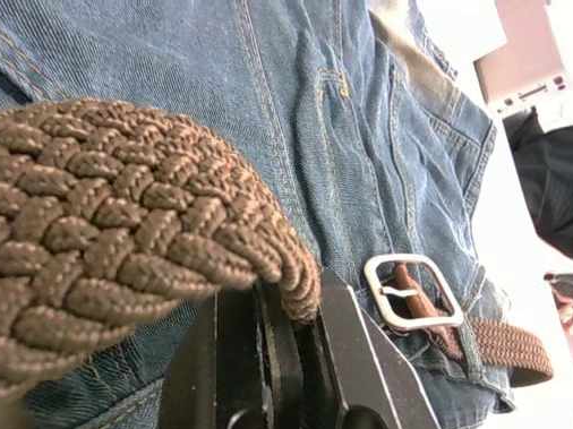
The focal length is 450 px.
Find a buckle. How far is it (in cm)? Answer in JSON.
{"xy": [398, 323], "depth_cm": 22.0}
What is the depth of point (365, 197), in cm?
25.4
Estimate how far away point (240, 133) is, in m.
0.203
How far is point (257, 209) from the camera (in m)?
0.064
